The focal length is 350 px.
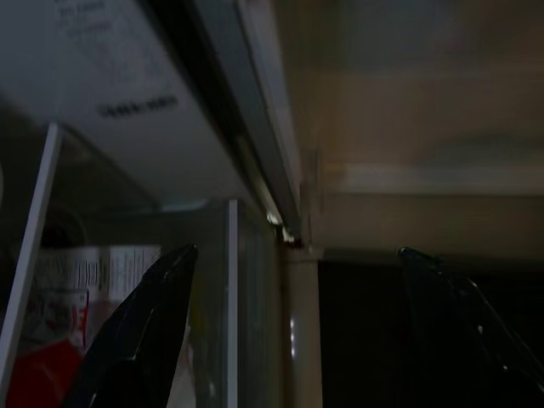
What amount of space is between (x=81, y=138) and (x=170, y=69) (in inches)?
3.96

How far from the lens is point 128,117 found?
0.219m

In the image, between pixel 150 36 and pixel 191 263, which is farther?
pixel 150 36

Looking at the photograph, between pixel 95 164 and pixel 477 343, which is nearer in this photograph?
pixel 477 343

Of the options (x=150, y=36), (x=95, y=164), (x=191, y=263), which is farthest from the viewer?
(x=95, y=164)

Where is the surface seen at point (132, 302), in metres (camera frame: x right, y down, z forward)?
(-0.033, 0.023, 0.079)

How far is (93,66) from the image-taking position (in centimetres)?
17.4

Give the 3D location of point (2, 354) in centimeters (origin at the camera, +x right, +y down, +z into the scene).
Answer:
(-13.1, 7.3, 16.5)

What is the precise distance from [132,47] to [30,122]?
4.15 inches

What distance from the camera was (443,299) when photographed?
8.1 cm

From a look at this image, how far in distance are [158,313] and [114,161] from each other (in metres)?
0.228

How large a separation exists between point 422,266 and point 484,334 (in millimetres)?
25

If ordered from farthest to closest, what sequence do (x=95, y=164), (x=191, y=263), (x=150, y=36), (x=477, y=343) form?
(x=95, y=164), (x=150, y=36), (x=191, y=263), (x=477, y=343)

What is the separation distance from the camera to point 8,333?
0.171 m

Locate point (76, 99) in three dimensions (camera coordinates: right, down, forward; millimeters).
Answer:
(-115, -59, 198)

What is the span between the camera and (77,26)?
0.498ft

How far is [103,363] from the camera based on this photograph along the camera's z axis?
6.5 centimetres

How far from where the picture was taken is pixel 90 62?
0.172 m

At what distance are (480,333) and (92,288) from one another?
25.5 cm

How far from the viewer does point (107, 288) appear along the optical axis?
254mm

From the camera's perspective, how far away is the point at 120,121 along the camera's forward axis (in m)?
0.221
